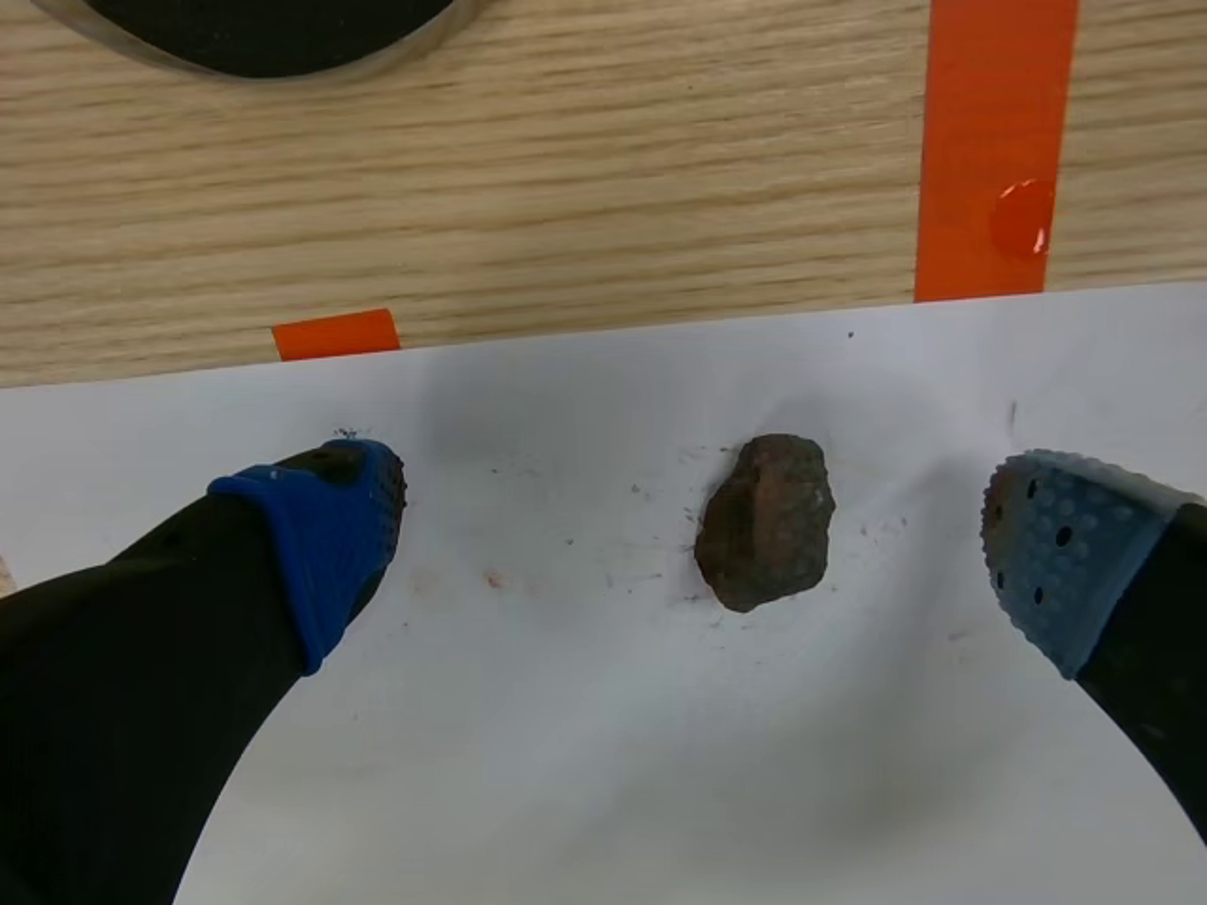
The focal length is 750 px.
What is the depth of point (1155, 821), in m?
0.159
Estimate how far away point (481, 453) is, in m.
0.127
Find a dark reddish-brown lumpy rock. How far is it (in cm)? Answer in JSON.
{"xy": [764, 528], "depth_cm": 11.2}
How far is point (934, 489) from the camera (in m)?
0.129
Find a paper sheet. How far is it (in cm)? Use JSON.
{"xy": [572, 734], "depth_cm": 15.0}
